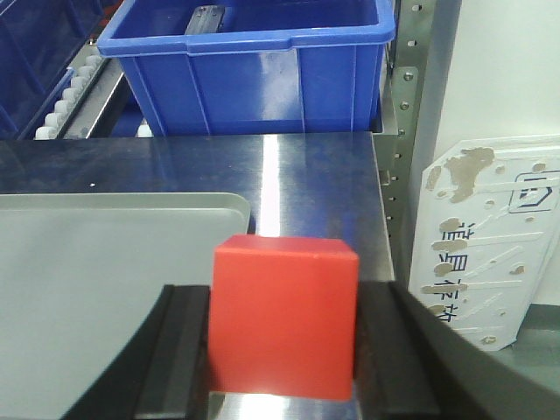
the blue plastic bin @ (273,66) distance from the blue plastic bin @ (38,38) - 46.0 cm
